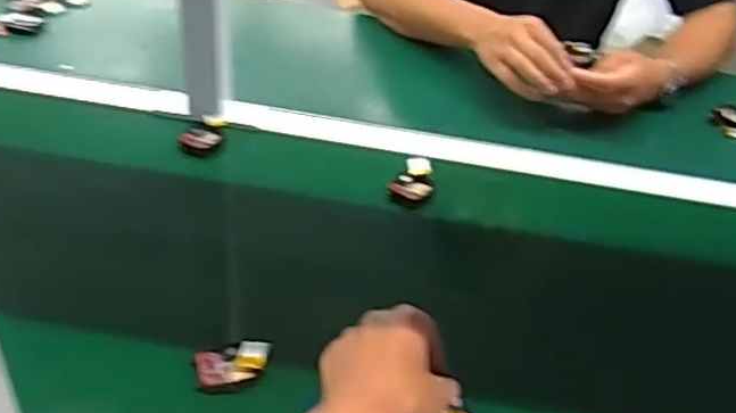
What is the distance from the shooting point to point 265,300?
970 mm

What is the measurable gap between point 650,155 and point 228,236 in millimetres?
525

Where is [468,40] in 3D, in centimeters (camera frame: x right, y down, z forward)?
(12.1, -20.1, 88.6)

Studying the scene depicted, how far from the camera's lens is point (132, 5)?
1013 mm

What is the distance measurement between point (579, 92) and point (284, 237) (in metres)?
0.40

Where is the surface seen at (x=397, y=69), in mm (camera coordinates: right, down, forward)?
(42, -192, 1033)

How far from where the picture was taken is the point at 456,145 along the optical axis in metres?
0.83

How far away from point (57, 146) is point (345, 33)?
44.5 centimetres

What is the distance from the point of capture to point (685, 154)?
2.818 ft

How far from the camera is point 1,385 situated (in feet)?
1.49

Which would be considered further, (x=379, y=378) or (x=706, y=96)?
(x=706, y=96)

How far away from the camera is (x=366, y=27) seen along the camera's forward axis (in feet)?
3.48

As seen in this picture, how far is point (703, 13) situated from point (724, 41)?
0.06m

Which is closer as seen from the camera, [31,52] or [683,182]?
[683,182]

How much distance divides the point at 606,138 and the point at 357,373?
565mm

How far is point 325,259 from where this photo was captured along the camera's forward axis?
37.69 inches

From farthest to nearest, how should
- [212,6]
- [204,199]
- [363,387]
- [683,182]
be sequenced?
[204,199] > [683,182] > [212,6] > [363,387]

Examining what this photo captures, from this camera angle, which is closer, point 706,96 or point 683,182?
point 683,182

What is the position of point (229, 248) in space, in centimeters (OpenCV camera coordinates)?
(-17.5, 5.3, 94.1)

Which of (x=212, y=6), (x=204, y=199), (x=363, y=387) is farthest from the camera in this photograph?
(x=204, y=199)

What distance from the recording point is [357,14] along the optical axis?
106.7 cm

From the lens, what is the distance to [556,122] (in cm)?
93.5

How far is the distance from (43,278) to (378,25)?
553 mm
